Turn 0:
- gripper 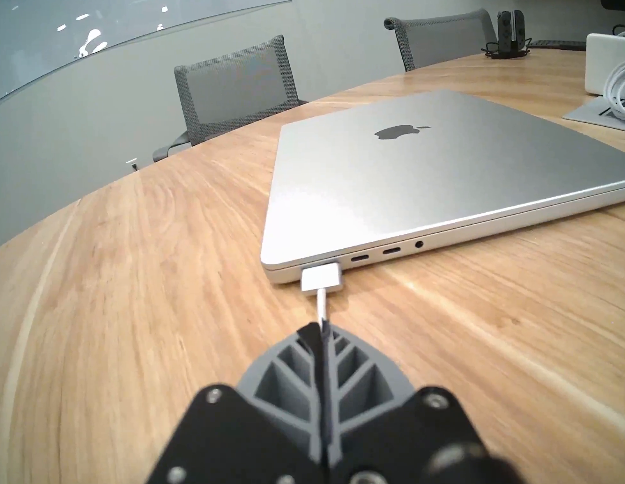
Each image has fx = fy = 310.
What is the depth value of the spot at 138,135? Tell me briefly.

Roughly 196.4 centimetres from the viewpoint.

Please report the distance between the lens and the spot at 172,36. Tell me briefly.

The spot at 172,36 sits about 184.7 centimetres away.

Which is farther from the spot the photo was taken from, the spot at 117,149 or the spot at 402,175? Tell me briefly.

The spot at 117,149 lies farther out.

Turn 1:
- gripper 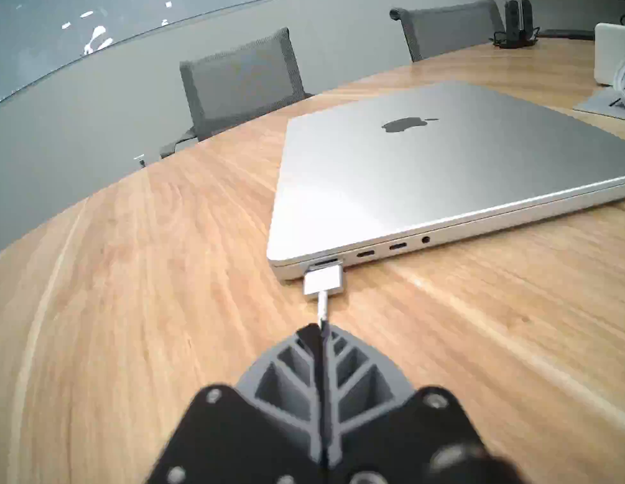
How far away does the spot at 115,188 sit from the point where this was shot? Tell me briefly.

About 44.4 centimetres.

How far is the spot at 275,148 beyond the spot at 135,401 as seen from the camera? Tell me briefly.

I'd say 25.2 centimetres.

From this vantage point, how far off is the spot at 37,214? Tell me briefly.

Depth: 180.6 centimetres.

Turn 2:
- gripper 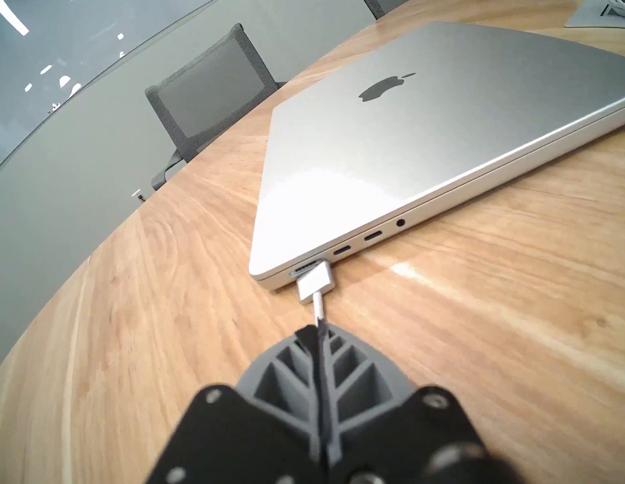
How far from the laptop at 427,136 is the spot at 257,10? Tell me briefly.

I'd say 252.3 centimetres.

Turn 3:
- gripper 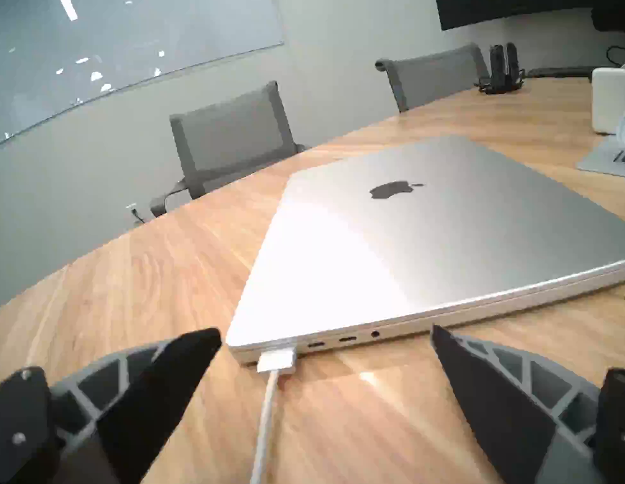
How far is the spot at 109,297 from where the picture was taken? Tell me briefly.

Roughly 28.4 centimetres.

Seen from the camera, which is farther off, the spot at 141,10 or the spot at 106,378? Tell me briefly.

The farther one is the spot at 141,10.

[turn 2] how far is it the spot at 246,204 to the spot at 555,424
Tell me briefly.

Best guess: 23.9 centimetres.

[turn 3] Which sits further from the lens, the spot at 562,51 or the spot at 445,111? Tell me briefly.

The spot at 562,51, I'd say.

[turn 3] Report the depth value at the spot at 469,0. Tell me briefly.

Looks like 95.3 centimetres.

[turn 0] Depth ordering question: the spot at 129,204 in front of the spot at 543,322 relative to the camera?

No

